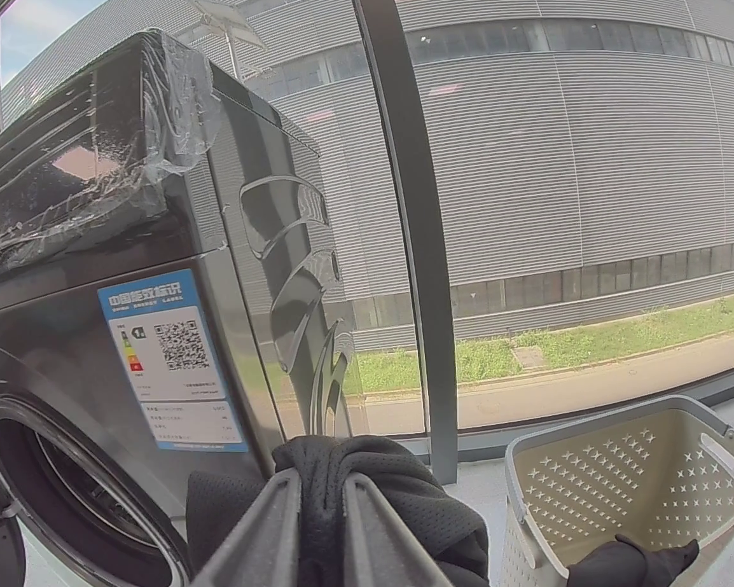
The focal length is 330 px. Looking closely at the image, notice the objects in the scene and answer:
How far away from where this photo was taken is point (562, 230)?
0.813 meters

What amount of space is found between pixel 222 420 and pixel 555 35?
1044mm

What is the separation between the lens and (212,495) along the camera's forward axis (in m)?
0.088

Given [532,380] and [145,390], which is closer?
[145,390]

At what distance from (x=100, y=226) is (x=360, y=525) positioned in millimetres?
169

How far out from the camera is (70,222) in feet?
0.407

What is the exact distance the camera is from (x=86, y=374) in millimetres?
162

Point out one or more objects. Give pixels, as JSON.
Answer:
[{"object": "white laundry basket", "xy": [643, 481]}, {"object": "garment", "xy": [415, 524]}]

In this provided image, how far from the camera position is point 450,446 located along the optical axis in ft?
2.560

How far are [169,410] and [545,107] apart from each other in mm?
957

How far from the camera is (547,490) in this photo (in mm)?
487

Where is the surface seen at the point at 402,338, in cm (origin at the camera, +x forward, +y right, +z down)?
(87.1, 9.5, 11.6)

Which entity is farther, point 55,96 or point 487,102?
point 487,102

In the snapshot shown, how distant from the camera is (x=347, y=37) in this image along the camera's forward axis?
0.686 metres

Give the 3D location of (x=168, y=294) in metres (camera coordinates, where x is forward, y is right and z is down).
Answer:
(0.143, -0.096, 0.000)

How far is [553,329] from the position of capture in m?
0.912

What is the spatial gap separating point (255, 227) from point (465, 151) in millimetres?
708
